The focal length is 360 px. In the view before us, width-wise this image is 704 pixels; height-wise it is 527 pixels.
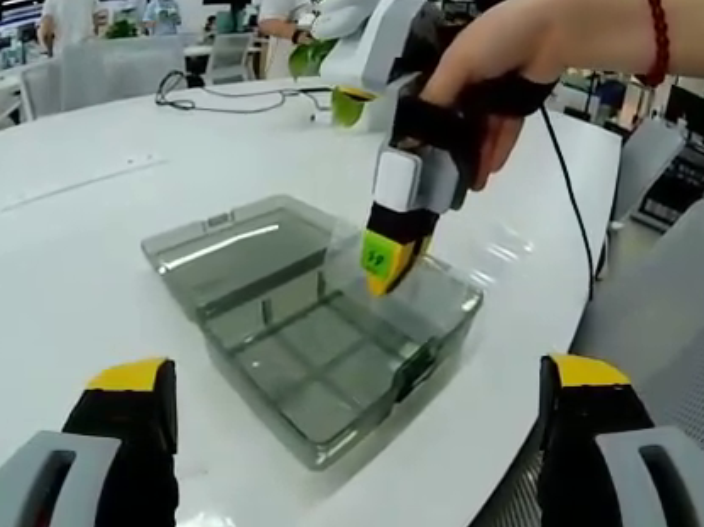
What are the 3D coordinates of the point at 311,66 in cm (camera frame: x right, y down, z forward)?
(-8.1, -38.0, 61.9)

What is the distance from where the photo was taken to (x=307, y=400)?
0.712ft

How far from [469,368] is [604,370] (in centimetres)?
16.8

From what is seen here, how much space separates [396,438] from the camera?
201 millimetres

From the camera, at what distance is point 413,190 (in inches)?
7.06

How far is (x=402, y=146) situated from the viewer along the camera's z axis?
18.2 cm

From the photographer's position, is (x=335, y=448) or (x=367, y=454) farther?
(x=367, y=454)

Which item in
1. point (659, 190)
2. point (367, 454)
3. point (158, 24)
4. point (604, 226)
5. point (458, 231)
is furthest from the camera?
point (158, 24)

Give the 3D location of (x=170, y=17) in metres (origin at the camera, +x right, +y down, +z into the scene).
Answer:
(-1.942, -2.472, 2.720)

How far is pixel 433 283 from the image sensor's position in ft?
0.884

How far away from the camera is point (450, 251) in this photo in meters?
0.373

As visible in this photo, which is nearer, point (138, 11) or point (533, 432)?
point (533, 432)

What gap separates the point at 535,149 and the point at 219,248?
790mm

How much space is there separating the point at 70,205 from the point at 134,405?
42.7 centimetres

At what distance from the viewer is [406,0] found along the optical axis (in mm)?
161

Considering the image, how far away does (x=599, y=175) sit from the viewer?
68.1 centimetres

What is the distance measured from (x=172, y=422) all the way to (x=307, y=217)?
0.885ft

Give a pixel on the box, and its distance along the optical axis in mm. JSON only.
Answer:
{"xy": [297, 349], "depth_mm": 250}
